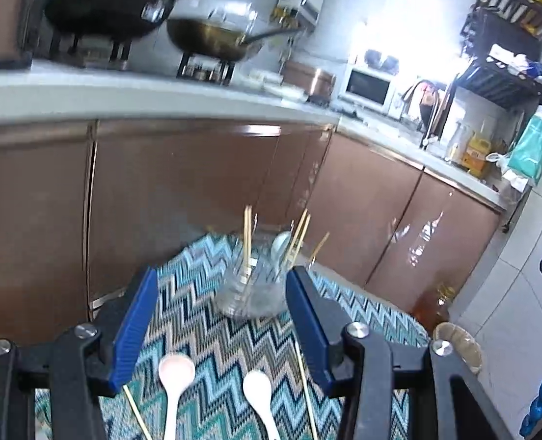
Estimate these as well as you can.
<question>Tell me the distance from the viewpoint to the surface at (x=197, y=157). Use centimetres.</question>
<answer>Maybe 54.3 cm.</answer>
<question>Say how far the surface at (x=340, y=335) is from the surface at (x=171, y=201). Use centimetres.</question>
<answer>Straight line: 50.3 cm.</answer>
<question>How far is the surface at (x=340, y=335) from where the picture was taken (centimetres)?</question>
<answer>Estimated at 8.6 cm.</answer>
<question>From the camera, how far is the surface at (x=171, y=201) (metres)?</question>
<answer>It's roughly 0.539 m from the lens.</answer>
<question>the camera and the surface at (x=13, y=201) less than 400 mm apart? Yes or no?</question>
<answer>yes</answer>
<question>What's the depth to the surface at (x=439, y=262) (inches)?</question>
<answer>I'd estimate 49.4 in.</answer>
